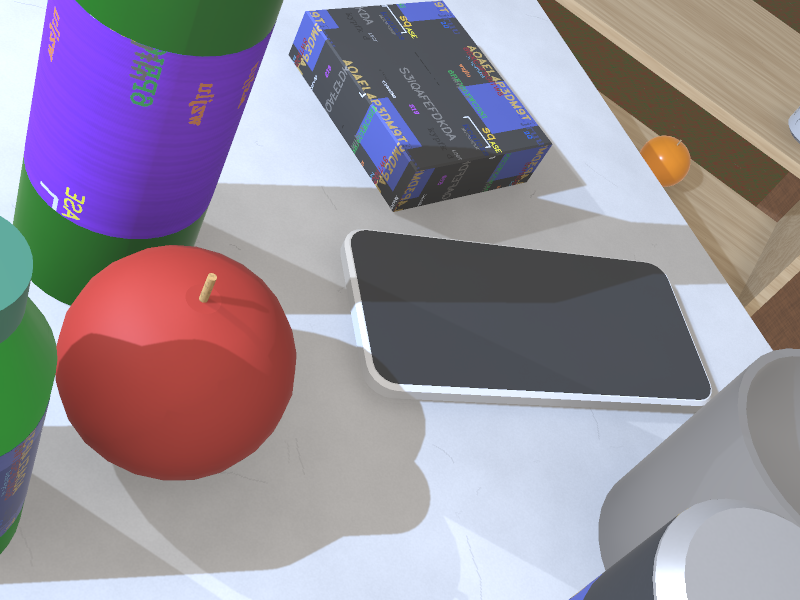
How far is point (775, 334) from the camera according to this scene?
68.22 inches

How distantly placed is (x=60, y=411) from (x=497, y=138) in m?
0.215

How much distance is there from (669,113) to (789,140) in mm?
1002

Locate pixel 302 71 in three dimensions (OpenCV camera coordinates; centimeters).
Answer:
(-4.3, -10.0, 45.9)

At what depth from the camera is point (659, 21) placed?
1.360 metres

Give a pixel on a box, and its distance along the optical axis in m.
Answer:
(417, 101), 0.438 m

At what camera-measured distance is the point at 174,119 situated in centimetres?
28.5

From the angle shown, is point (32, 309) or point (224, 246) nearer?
point (32, 309)

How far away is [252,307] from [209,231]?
0.334 ft

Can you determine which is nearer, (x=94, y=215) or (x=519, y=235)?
(x=94, y=215)

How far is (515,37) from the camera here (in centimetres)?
54.4

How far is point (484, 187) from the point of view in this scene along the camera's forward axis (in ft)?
1.496

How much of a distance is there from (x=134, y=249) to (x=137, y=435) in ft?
0.229

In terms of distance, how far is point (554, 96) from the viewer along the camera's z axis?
0.525 m

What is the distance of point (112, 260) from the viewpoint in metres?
0.328

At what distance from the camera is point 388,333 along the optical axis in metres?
0.380

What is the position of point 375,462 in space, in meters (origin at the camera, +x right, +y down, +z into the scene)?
(-0.008, 0.055, 0.355)

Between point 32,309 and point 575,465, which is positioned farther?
point 575,465
